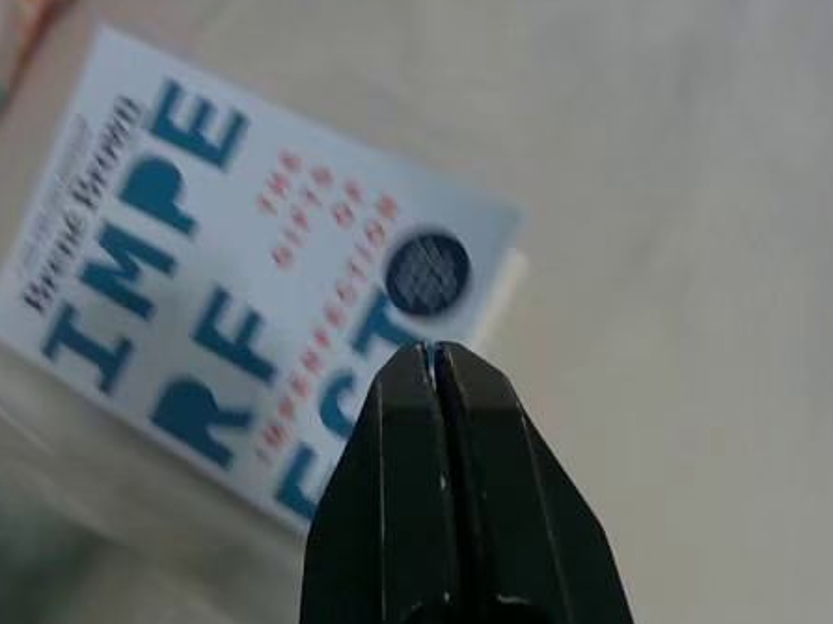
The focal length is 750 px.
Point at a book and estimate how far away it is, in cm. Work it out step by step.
Location: (220, 267)
Opposite edges: (167, 448), (317, 125)
Span in the image = sqrt((317 - 167)**2 + (448 - 125)**2) = 356 px
Physical span ~ 14.5 cm
Depth = focal length * physical span / span in the image = 750 * 14.5 / 356 = 30.5 cm
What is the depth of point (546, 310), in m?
0.32
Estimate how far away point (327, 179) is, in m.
0.30
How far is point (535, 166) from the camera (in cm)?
36.0
